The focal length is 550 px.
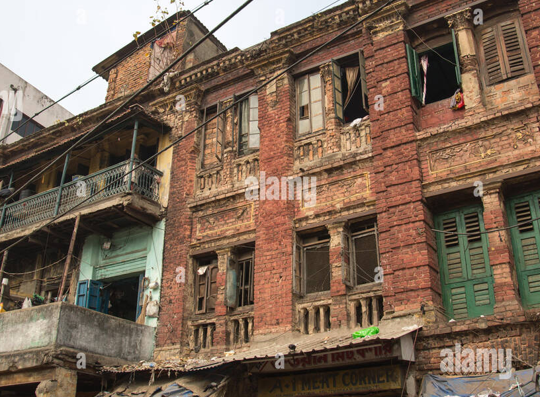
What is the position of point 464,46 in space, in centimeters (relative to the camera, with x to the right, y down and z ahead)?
(423, -330, 1196)

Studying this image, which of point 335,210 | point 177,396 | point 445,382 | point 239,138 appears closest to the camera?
point 445,382

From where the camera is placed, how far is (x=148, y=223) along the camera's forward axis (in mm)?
15084

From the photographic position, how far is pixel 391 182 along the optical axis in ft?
37.8

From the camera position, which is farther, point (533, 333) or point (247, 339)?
point (247, 339)

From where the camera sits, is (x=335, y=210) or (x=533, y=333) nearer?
(x=533, y=333)

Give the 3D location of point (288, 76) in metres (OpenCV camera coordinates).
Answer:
(0.50, -3.19, 14.45)

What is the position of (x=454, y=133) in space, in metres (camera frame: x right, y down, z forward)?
(3.84, -1.33, 11.34)

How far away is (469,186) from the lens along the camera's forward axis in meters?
10.8

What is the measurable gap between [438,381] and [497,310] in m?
1.85

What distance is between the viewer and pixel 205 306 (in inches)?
538

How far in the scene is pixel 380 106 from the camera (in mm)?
12336

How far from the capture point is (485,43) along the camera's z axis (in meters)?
12.1

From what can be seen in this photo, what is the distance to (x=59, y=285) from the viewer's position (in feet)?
54.5

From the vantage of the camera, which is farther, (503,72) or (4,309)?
(4,309)

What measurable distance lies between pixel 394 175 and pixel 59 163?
11.9 meters

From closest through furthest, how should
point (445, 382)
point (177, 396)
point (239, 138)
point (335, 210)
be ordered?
point (445, 382), point (177, 396), point (335, 210), point (239, 138)

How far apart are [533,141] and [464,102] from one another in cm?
172

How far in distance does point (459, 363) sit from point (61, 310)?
8.36m

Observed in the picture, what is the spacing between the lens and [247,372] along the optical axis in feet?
36.1

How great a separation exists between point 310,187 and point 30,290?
1005cm

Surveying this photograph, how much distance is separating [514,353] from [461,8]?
753 centimetres

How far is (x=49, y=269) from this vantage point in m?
17.1
